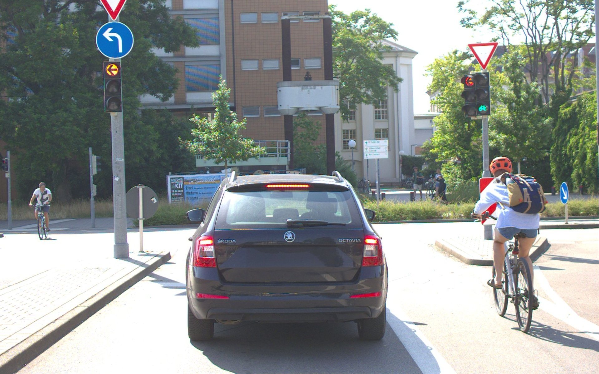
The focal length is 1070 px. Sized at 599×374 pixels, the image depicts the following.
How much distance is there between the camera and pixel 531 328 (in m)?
9.88

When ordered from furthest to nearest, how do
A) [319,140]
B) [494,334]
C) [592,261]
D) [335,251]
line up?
[319,140]
[592,261]
[494,334]
[335,251]

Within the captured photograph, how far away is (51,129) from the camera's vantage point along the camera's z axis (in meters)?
54.4

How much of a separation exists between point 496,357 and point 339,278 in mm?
1528

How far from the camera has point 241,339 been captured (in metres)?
8.88

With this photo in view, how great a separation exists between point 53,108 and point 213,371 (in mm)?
48631

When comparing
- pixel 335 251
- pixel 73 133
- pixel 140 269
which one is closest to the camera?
pixel 335 251

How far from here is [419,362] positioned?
8529 millimetres

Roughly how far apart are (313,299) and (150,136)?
162ft

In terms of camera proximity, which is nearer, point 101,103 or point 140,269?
point 140,269

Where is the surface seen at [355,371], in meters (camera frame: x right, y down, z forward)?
(0.44, 1.42, 8.12)

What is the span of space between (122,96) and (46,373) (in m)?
48.8

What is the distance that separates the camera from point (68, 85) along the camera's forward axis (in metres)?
56.8

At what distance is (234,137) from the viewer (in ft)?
147

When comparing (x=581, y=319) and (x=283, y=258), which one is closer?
(x=283, y=258)

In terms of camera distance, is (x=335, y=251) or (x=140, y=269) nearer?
(x=335, y=251)

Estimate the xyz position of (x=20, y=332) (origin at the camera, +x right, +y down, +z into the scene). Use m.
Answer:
(-2.40, 1.29, 9.25)

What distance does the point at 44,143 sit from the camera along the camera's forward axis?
55.0 meters

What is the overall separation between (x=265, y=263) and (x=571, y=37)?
64.5m

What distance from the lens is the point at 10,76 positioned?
176ft

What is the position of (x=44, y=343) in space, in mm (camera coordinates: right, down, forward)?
(-2069, 1303, 8754)

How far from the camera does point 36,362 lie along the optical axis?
27.3ft

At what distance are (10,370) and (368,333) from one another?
312 centimetres
